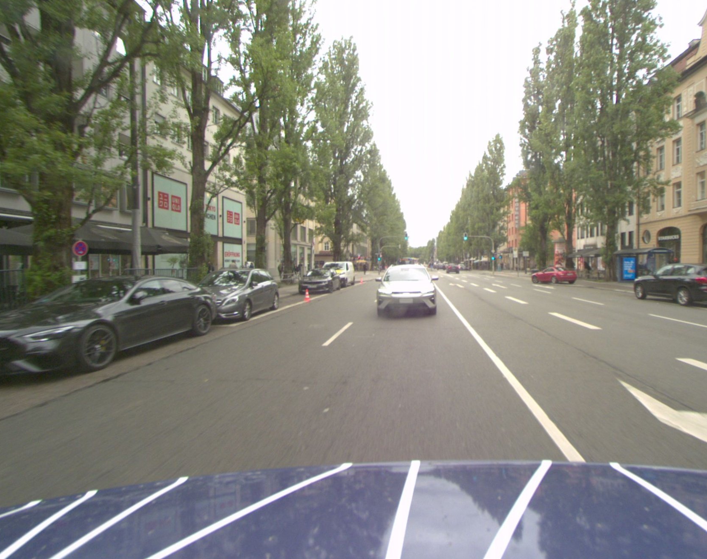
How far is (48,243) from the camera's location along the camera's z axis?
40.2 feet

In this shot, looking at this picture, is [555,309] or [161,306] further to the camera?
[555,309]

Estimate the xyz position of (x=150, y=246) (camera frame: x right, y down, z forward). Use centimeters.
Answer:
(-822, -143, 1792)

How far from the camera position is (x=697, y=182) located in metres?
26.9

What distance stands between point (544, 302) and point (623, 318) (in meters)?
4.30

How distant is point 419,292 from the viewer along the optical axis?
1162 cm

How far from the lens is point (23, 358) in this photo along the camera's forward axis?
6.03 m

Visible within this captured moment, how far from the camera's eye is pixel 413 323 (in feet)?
34.3

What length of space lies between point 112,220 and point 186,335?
62.0 ft

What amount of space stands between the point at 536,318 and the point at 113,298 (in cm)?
1020

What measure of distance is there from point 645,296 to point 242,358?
16887 mm

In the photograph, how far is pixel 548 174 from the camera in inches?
1642

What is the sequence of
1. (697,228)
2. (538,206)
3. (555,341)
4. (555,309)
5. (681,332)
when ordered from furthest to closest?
(538,206) > (697,228) > (555,309) > (681,332) > (555,341)

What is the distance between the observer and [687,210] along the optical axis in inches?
1153

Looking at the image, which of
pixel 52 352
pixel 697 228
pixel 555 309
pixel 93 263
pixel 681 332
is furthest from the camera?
pixel 697 228

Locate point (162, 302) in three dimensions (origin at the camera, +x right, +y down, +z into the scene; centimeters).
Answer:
(-368, 44, 851)

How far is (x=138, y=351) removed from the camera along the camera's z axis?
7.71 metres

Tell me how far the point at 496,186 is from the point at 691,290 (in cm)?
6613

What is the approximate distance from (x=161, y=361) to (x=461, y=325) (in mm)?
6477

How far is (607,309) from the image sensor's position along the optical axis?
1208 cm

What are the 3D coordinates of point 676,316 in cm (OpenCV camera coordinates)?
(999, 116, 1049)

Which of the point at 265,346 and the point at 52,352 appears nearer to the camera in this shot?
the point at 52,352

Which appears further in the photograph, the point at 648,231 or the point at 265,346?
the point at 648,231
